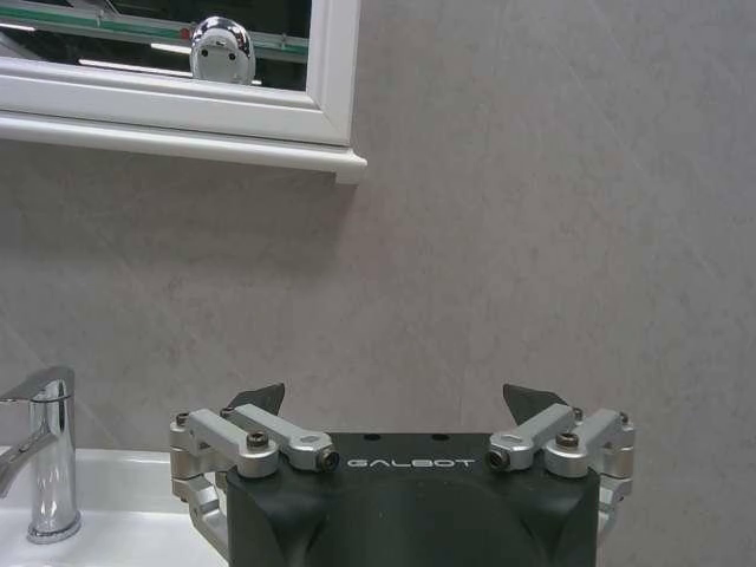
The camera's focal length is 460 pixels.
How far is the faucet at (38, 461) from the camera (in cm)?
50.4
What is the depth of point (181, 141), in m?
0.432
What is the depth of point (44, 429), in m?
0.474
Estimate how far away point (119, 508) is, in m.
0.549
